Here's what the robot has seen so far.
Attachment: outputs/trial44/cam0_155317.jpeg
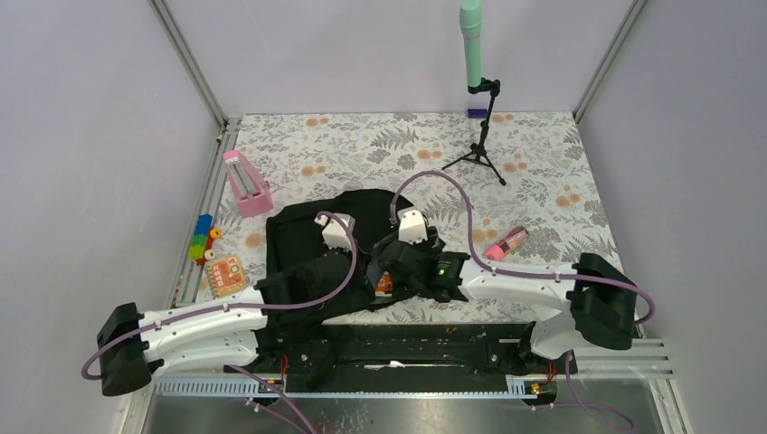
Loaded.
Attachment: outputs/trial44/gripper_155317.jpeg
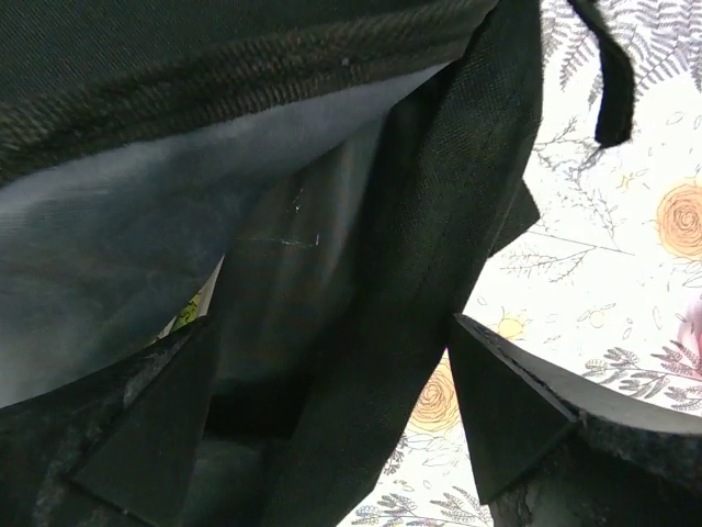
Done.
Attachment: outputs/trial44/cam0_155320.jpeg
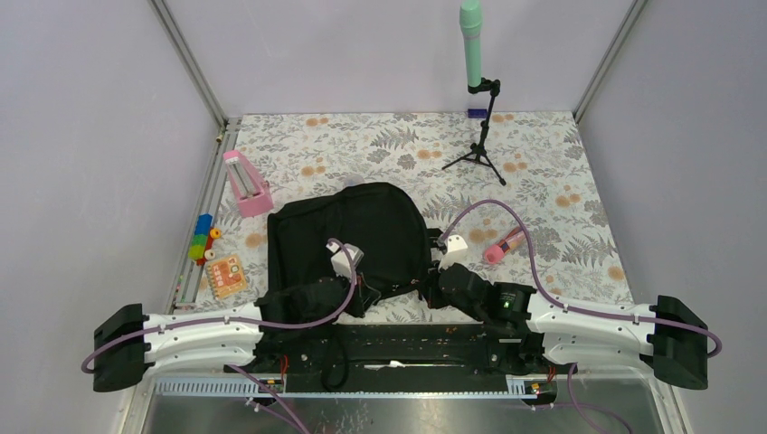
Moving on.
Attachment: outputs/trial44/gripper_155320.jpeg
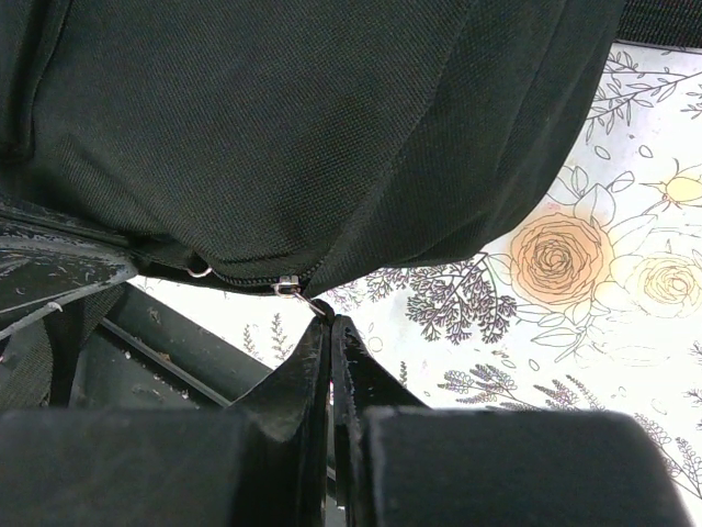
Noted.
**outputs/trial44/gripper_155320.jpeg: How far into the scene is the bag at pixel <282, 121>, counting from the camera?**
~6in.

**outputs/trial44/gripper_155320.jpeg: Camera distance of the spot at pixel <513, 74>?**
~5in.

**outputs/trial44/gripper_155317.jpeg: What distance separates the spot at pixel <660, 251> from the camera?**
~10in.

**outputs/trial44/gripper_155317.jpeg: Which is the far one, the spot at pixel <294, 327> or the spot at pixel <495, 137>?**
The spot at pixel <294, 327>.

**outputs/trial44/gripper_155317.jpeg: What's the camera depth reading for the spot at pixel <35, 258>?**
~3in.

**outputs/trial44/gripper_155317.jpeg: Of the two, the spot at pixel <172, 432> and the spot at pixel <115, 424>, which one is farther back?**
The spot at pixel <172, 432>.

